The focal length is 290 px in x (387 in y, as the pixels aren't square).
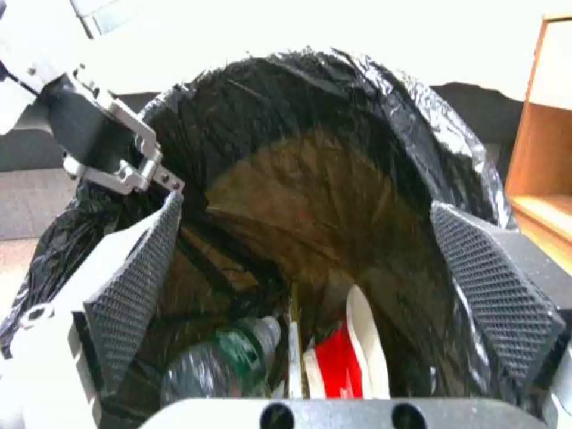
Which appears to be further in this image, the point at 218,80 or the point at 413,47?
the point at 413,47

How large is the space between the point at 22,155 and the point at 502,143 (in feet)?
3.870

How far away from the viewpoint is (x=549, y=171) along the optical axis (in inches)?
31.19

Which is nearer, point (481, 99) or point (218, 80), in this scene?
point (218, 80)

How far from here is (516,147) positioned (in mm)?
776

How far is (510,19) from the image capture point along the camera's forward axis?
26.44 inches

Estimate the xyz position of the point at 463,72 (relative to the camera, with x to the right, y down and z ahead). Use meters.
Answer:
(0.423, -0.255, 0.679)

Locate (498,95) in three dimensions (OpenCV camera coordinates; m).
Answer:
(0.544, -0.230, 0.731)

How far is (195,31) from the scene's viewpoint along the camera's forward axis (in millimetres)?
560

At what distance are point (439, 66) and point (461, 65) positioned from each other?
58mm

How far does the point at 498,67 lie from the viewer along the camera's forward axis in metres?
0.689

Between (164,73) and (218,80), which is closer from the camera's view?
(218,80)

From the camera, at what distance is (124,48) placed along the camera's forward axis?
55.8 cm

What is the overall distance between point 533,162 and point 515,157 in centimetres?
5.5

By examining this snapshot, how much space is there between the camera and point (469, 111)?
0.738 meters

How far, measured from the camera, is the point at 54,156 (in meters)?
0.650

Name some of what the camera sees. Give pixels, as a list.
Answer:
- plastic bottle [220, 363]

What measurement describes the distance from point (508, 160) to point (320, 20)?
0.622 m
